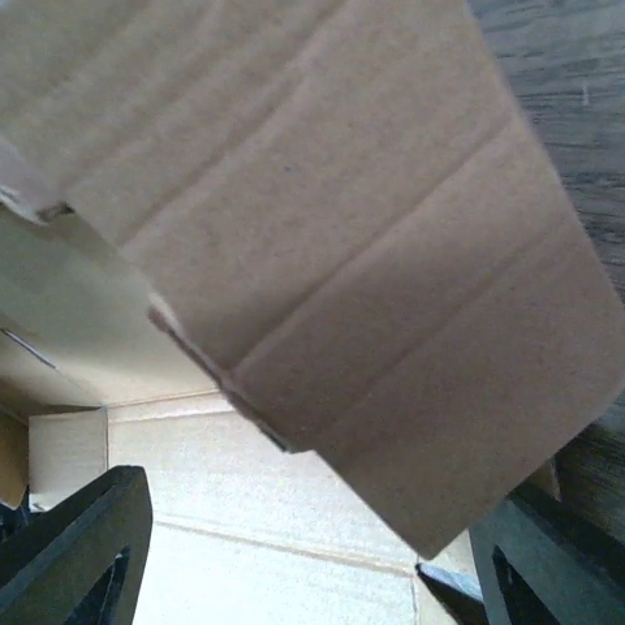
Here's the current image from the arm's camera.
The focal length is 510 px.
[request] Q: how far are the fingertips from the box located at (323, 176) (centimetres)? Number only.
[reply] 6.1
